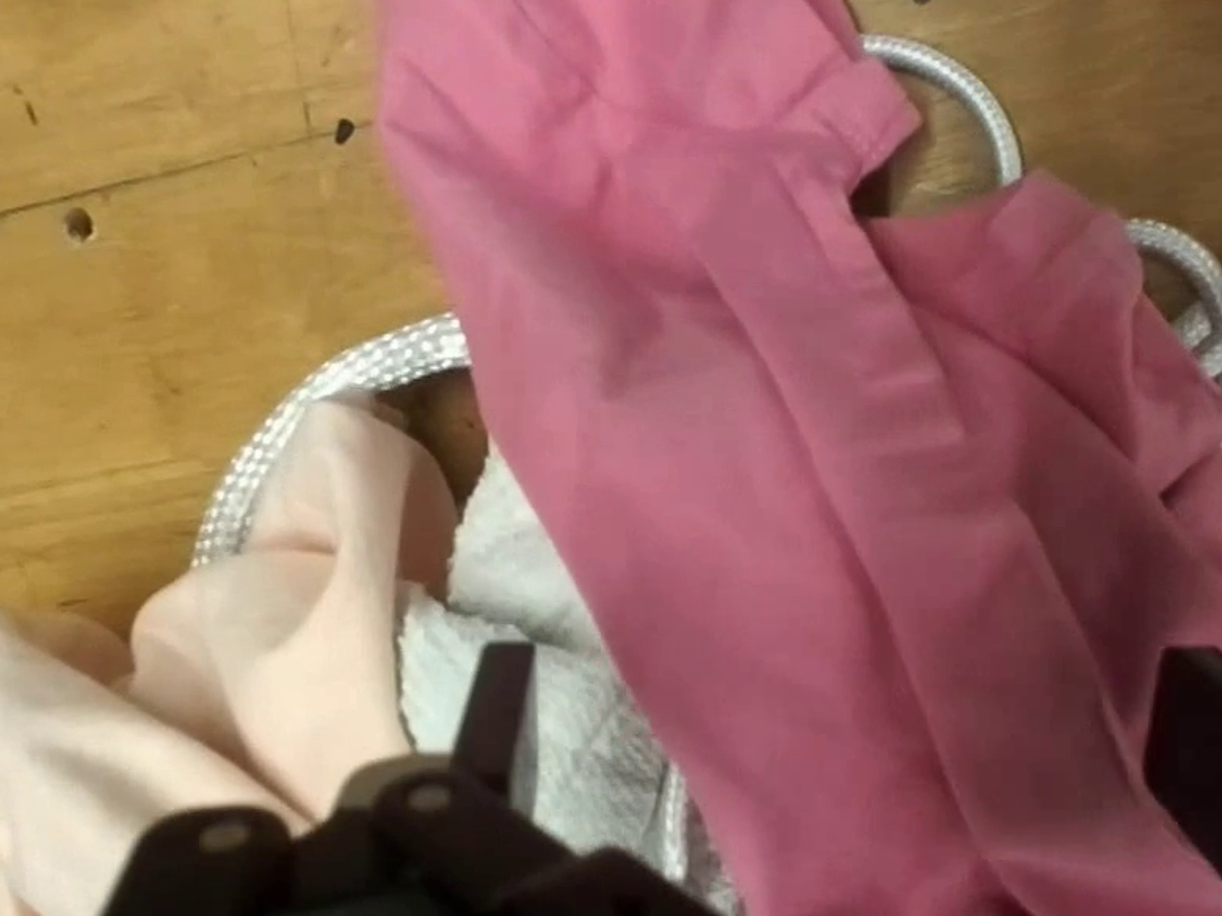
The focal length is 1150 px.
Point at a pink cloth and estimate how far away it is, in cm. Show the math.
Location: (816, 458)
Edge pixels: (586, 598), (1145, 297)
Span in the image = √((1145 - 586)² + (598 - 297)²) = 635 px
True span ≈ 11.5 cm
Distance from the camera = focal length × true span / span in the image = 1150 × 11.5 / 635 = 20.8 cm
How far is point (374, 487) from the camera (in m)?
0.24
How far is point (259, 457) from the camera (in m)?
0.30
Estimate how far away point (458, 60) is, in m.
0.27
